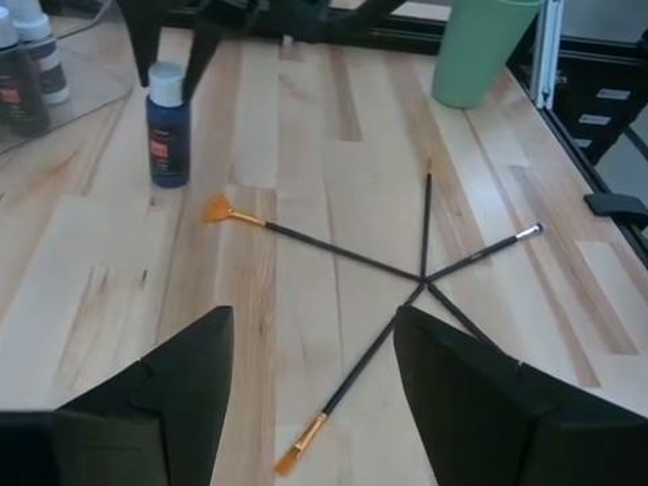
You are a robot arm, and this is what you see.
- tool tip to the white cap at x=165, y=72, distance please
- 25.5 cm
